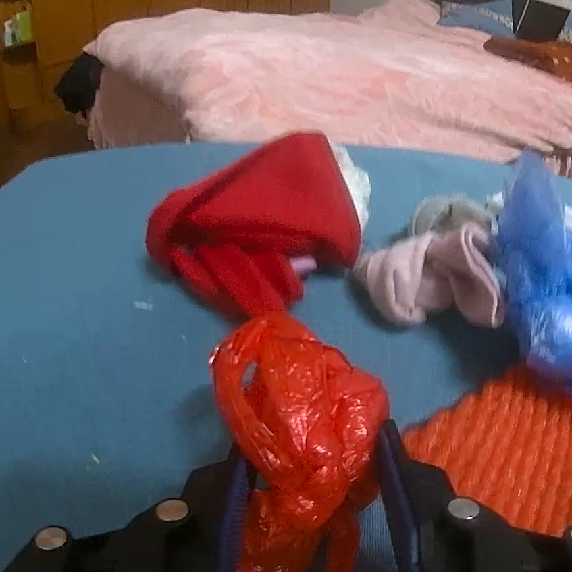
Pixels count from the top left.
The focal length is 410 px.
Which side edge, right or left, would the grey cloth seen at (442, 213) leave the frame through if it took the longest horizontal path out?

left

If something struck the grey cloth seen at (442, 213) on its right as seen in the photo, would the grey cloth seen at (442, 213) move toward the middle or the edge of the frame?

the middle

